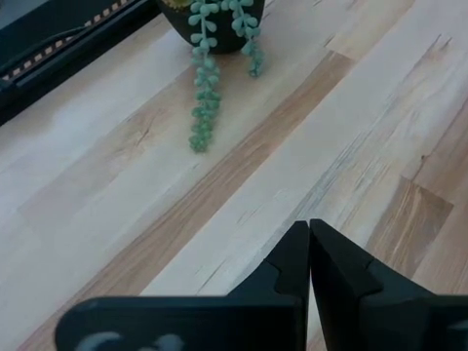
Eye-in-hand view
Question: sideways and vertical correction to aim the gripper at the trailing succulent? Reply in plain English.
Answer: About 3.7 centimetres to the left and 8.8 centimetres up.

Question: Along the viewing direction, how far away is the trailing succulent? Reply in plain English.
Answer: I'd say 26.0 centimetres.

